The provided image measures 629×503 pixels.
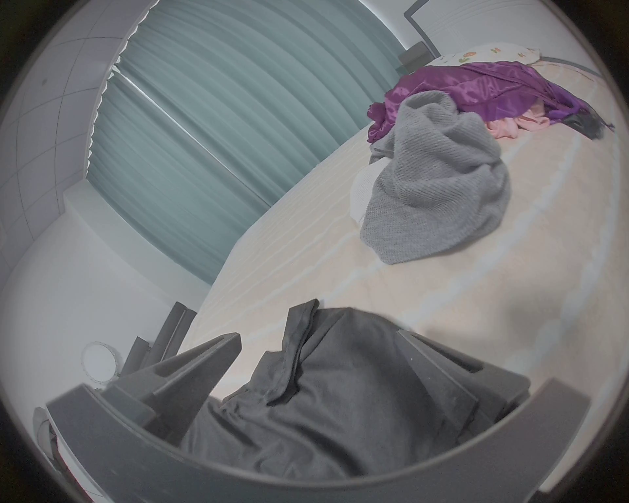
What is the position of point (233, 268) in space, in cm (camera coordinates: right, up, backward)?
(-39.8, -8.2, -78.6)

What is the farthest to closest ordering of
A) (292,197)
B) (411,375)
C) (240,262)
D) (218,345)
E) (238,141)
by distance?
1. (238,141)
2. (292,197)
3. (240,262)
4. (411,375)
5. (218,345)

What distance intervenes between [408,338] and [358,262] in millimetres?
142

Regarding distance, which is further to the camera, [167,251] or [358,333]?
[167,251]

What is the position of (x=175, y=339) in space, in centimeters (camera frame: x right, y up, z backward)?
(-166.8, -105.8, -152.9)

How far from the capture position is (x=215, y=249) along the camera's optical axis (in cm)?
184.3

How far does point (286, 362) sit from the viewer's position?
171mm

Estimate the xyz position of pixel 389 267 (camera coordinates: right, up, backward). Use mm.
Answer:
(83, -18, -177)

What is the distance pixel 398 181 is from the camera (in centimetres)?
15.1

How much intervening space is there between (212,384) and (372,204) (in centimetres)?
22.3

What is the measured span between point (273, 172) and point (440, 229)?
4.566 ft

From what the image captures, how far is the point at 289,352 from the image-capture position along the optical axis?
7.09 inches

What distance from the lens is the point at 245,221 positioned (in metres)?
1.578

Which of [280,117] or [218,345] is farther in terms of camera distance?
[280,117]

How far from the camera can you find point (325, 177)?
2.046 feet

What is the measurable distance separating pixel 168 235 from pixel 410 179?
2.483 m

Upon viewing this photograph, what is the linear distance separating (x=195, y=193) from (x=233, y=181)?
459mm

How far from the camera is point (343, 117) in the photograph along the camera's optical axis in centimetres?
102.6

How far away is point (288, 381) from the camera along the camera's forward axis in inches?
6.06

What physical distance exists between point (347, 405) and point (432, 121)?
0.882ft

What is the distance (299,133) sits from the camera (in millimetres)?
1108

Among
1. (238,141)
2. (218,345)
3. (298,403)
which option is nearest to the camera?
(218,345)

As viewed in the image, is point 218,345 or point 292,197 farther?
point 292,197
